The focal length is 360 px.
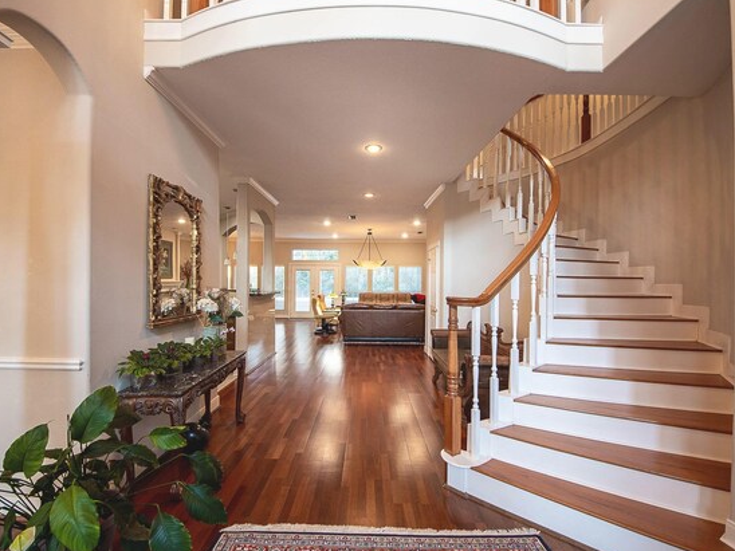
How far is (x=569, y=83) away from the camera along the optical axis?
8.13ft

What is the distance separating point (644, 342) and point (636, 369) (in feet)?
0.92

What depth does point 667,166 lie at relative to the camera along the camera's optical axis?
10.0 ft

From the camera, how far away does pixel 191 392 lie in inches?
85.4

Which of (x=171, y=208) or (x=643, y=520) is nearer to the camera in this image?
(x=643, y=520)

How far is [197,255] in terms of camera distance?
2955 mm

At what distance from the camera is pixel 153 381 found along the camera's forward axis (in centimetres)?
217

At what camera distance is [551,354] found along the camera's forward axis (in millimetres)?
2526

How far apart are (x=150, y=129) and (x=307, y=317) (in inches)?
403

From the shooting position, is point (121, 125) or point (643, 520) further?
point (121, 125)

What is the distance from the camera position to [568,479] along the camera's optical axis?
192 centimetres

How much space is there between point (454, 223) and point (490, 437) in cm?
353

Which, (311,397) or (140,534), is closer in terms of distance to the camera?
(140,534)

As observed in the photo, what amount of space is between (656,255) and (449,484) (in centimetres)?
277

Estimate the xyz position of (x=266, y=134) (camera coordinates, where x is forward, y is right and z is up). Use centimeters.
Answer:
(335, -94, 132)

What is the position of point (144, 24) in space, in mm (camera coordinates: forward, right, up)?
(2378, -1479, 1665)

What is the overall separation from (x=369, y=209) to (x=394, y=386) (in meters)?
3.84

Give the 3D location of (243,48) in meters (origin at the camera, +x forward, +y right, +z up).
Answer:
(2.15, -0.74, 1.36)

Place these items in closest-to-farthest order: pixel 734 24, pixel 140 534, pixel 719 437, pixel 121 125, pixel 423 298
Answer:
pixel 140 534
pixel 734 24
pixel 719 437
pixel 121 125
pixel 423 298

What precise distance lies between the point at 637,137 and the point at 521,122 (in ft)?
5.99

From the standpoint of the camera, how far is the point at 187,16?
235 centimetres

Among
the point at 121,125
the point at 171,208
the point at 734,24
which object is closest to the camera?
the point at 734,24

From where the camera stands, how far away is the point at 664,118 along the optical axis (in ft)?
10.1
